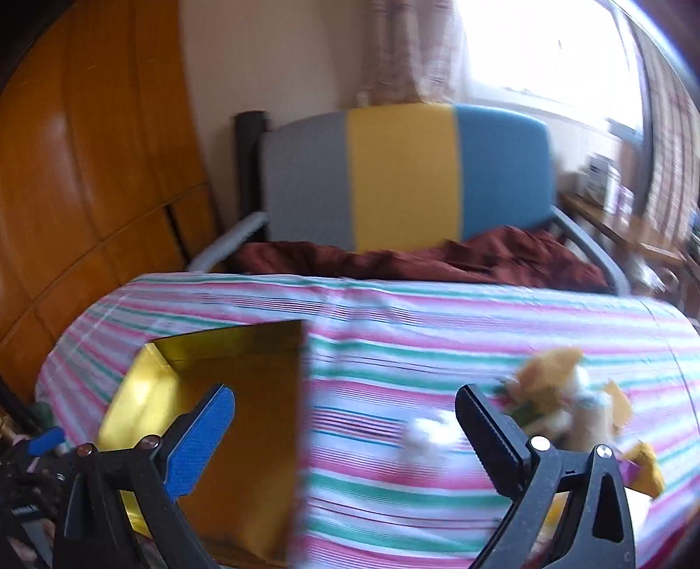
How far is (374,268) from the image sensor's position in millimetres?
487

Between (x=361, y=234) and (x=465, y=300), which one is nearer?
(x=465, y=300)

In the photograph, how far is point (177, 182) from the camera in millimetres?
1058

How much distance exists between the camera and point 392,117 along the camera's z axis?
76.0 cm

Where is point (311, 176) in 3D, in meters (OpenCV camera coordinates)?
(-0.125, -0.484, 0.923)

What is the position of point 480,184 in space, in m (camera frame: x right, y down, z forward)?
(0.459, -0.411, 0.763)

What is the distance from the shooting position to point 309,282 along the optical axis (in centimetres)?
49.9

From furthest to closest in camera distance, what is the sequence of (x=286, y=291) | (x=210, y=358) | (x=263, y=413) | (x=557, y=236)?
(x=557, y=236)
(x=286, y=291)
(x=210, y=358)
(x=263, y=413)

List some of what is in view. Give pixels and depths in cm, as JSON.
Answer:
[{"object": "gold box", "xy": [245, 394], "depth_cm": 31.2}, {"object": "white ball", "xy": [429, 438], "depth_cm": 21.0}]

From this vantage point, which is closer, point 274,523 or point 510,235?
point 274,523

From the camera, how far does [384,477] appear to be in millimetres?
213

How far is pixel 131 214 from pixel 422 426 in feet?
4.120

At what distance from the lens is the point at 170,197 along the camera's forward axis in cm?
103.6

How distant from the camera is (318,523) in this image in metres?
0.181

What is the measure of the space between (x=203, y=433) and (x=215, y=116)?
5.111ft

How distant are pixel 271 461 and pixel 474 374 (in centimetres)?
25.2

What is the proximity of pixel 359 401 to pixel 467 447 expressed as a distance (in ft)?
0.426

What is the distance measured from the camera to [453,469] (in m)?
0.208
